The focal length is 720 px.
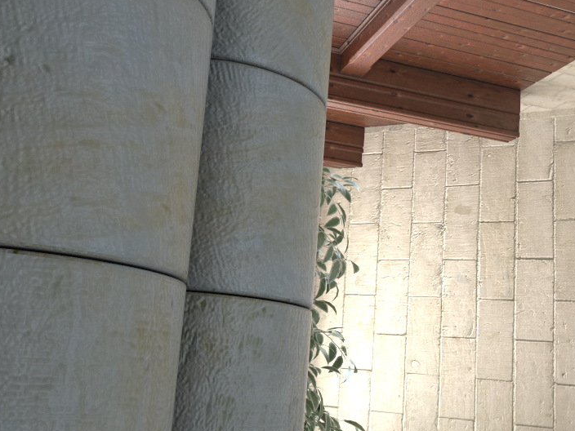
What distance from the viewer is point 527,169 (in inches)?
242

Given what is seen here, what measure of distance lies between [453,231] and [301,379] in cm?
576

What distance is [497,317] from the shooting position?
19.6 ft

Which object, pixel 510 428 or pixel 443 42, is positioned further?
pixel 510 428

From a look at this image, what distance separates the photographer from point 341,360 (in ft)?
7.15

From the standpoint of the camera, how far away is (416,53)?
5306 mm

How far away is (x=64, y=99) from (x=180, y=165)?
0.11 metres

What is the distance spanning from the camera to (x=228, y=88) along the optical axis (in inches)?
28.4

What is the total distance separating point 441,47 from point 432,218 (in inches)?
69.8

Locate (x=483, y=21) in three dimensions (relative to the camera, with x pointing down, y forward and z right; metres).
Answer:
(-1.28, 4.75, 1.29)

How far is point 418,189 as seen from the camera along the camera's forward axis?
6571mm

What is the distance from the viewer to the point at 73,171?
51cm

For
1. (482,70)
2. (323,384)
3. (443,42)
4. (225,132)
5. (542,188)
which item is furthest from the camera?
(323,384)

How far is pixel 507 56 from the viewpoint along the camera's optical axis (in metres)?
5.22

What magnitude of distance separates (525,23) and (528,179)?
5.77 feet

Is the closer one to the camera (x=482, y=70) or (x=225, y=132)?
(x=225, y=132)

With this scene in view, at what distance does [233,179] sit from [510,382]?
18.4ft

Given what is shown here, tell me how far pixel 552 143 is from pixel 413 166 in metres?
1.24

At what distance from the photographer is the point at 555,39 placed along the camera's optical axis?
490 centimetres

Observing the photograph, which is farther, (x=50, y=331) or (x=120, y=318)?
(x=120, y=318)

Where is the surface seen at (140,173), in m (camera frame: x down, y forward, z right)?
(-0.03, 0.54, -0.11)

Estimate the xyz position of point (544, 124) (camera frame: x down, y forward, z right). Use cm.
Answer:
(-79, 615, 222)

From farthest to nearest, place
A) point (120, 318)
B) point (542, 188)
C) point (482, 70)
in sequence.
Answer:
point (542, 188) > point (482, 70) > point (120, 318)
